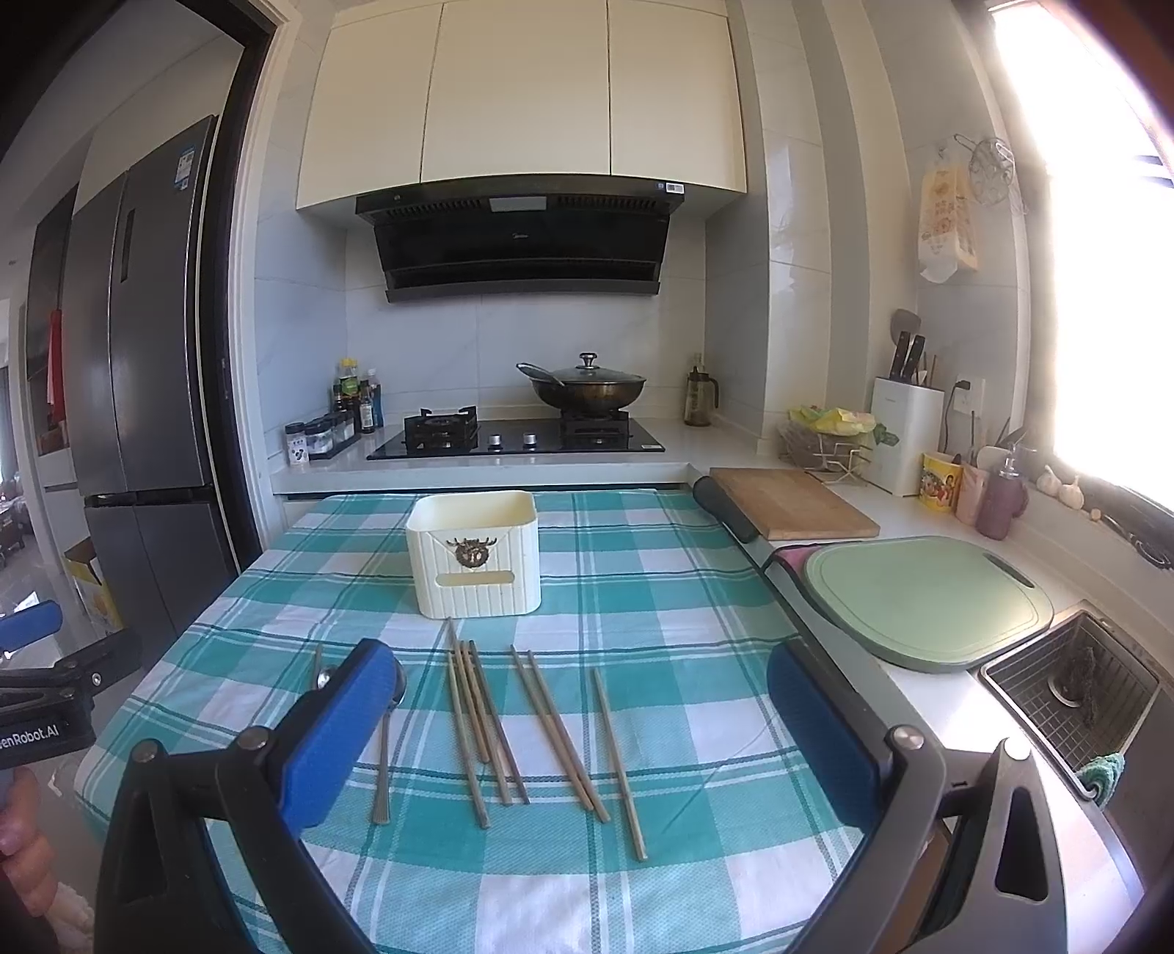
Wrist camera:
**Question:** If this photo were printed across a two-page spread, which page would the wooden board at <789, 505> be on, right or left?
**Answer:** right

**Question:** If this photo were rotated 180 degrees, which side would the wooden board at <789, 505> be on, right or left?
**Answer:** left

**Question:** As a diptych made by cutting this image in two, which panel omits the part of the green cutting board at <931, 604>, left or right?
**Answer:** left

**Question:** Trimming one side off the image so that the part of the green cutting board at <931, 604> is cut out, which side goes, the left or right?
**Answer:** right

